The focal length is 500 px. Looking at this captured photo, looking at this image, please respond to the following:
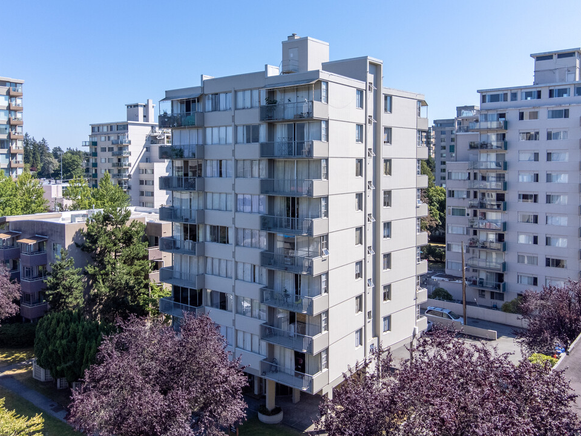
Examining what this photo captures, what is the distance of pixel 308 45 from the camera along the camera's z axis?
1399 inches

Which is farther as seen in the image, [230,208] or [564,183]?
[564,183]

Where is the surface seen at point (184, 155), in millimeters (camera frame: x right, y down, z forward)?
(-8098, -4759, 38553)

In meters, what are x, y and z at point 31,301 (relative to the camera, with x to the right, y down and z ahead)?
(-25.04, 8.03, 48.53)

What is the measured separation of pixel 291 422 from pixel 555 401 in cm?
2018

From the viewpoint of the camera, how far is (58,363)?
37.1 metres

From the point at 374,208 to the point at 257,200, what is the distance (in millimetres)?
9160

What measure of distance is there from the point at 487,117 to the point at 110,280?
44.0 meters

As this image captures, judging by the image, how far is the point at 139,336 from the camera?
1151 inches

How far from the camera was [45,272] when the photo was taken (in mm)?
48441

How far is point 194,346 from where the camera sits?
27.4 metres

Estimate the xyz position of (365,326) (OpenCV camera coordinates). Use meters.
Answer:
(5.58, 8.07, 37.57)

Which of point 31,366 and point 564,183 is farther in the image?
point 564,183

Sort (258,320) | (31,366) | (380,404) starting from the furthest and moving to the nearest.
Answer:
(31,366) > (258,320) > (380,404)

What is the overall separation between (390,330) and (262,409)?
1214cm

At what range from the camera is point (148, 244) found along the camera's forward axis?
169 ft

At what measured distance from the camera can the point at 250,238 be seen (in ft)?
117

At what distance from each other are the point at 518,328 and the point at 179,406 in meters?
41.4

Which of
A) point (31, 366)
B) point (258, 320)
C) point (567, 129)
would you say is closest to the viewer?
point (258, 320)

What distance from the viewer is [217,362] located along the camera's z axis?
27.6m

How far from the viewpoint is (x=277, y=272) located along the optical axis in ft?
115

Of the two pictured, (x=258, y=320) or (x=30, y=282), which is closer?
(x=258, y=320)

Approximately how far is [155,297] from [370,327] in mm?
20488
